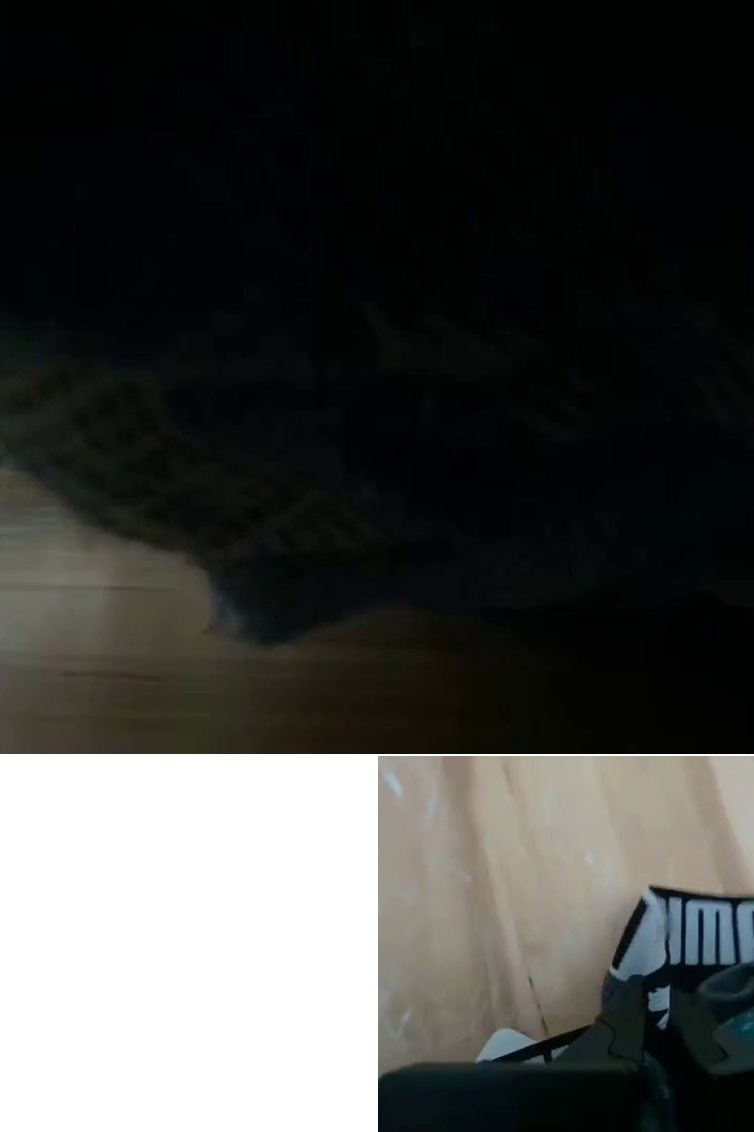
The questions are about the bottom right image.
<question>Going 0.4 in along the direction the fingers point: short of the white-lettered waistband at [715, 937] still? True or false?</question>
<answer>True</answer>
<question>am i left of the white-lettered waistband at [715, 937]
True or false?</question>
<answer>True</answer>
